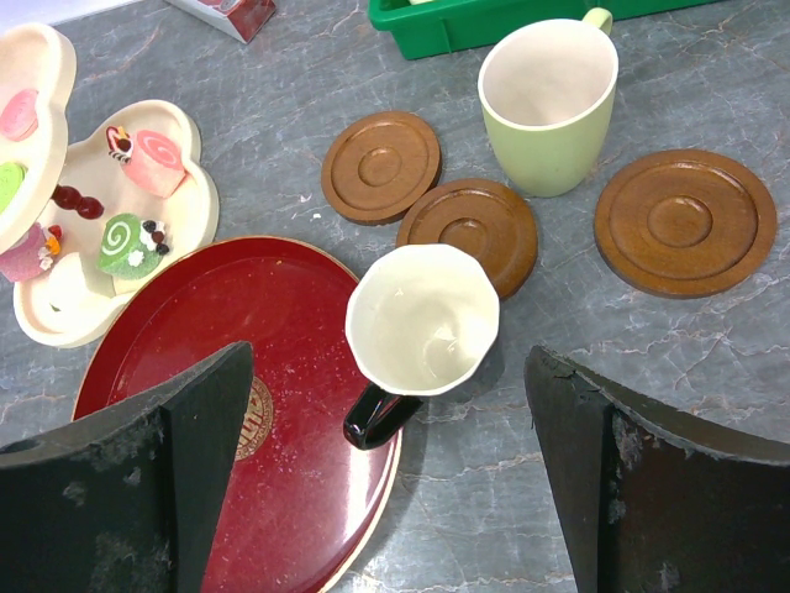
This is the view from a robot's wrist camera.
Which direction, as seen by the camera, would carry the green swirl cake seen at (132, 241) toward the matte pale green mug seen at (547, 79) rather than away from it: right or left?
right
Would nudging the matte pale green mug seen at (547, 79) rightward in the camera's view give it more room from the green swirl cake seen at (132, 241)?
yes
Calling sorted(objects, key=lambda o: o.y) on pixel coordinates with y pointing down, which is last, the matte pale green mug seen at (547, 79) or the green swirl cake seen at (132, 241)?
the green swirl cake
